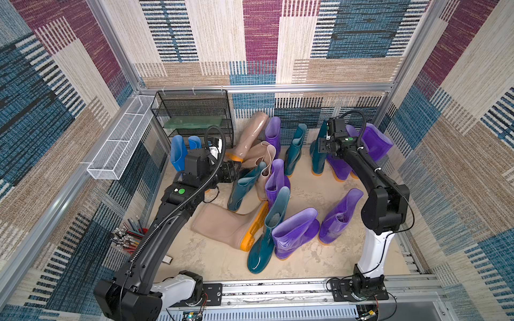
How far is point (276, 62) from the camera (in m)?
0.884
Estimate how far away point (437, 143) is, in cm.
75.4
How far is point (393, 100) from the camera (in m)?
0.997
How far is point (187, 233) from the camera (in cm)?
90.0
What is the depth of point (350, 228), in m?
0.909
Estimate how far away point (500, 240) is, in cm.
56.5
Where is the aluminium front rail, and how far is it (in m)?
(435, 299), 0.737 m
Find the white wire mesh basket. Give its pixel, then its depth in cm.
(110, 162), 71.3 cm
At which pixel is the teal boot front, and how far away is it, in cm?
(261, 253), 79.2 cm
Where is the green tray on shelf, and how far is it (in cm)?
(173, 122), 100.5 cm
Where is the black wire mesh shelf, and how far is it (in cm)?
(206, 115), 109.7 cm
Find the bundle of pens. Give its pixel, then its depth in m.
(122, 236), 0.727 m
